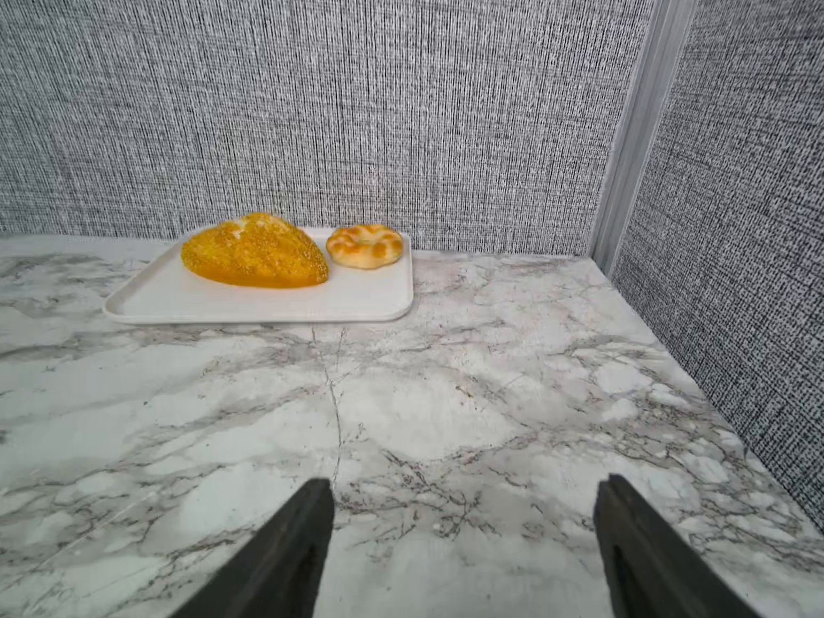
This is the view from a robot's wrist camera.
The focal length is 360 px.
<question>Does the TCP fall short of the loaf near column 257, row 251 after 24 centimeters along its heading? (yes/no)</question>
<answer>Yes.</answer>
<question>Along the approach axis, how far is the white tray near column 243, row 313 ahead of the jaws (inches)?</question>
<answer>The white tray near column 243, row 313 is 10.6 inches ahead.</answer>
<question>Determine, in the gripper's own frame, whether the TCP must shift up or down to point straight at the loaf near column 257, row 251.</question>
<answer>Shift down.</answer>
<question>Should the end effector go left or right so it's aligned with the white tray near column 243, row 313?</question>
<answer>Left, as far as I can tell.</answer>
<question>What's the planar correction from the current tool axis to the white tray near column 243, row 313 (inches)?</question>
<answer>Shift 9.4 inches left and 3.9 inches down.</answer>
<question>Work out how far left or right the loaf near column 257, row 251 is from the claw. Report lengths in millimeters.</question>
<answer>239 millimeters left, more or less.</answer>
